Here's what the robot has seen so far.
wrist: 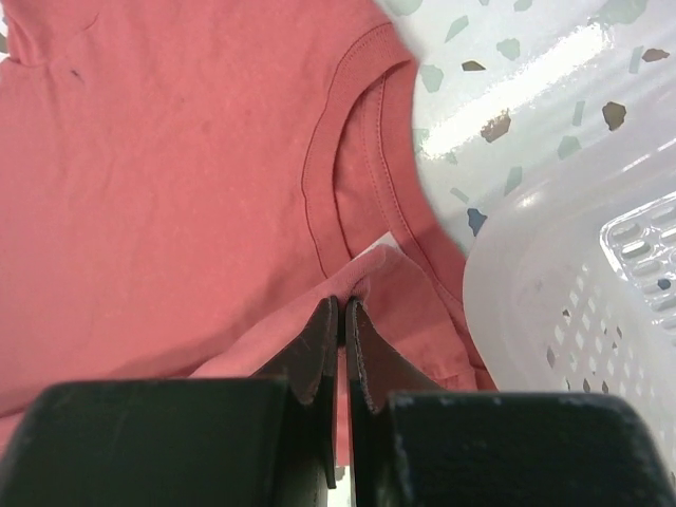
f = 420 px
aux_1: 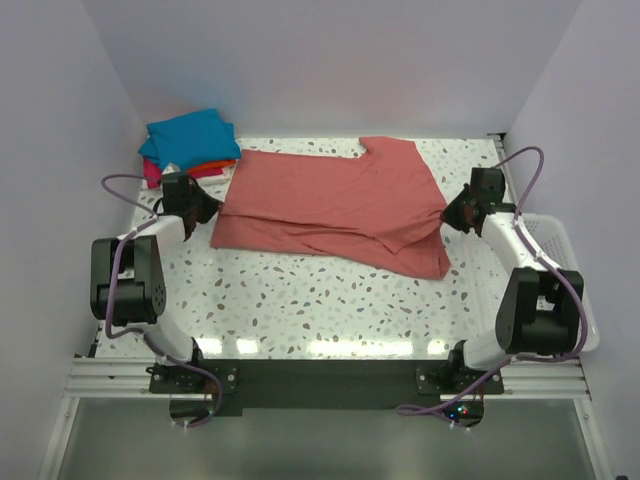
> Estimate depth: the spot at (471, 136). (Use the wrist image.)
~20.5 cm
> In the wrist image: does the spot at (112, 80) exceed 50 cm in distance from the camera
no
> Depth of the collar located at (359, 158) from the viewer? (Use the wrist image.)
~23.1 cm
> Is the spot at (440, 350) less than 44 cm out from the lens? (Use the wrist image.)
yes
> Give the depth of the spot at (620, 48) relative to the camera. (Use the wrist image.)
~17.3 cm
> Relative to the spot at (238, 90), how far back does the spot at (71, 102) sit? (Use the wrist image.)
~5.9 cm
